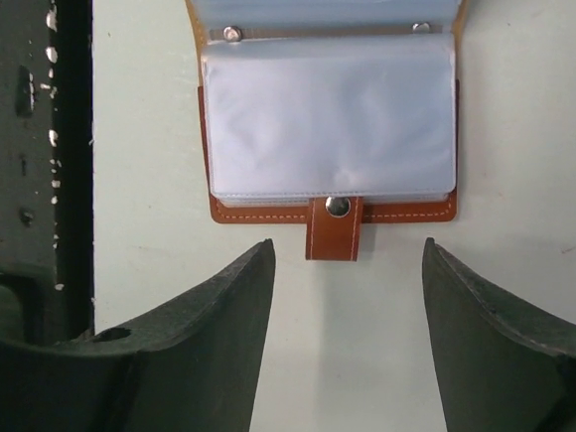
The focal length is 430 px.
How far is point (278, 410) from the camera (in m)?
0.208
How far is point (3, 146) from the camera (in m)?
0.178
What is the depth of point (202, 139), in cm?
17.6
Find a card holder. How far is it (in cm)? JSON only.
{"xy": [328, 92], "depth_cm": 16.5}
